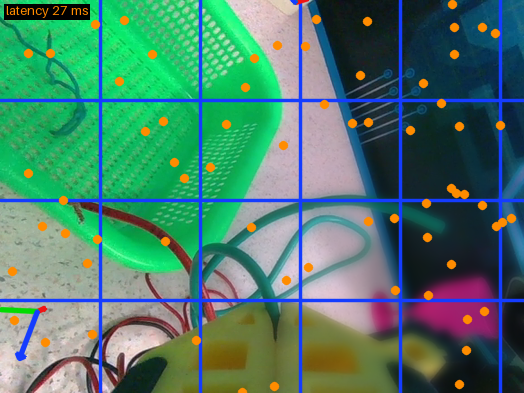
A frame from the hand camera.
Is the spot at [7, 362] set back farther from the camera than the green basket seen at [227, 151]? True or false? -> false
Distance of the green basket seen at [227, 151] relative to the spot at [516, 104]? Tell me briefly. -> I get 19.7 in.
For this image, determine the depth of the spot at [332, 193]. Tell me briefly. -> Estimated at 23.0 in.
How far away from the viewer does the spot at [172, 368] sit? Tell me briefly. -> The camera is 2.4 in from the spot at [172, 368].
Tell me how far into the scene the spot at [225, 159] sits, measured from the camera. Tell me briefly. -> It's 13.1 in away.
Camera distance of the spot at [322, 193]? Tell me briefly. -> I'd estimate 22.1 in.
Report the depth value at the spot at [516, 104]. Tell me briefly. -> About 21.6 in from the camera.
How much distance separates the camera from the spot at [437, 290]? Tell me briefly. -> Looks like 21.0 in.
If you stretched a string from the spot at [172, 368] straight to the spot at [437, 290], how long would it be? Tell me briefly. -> 22.2 in
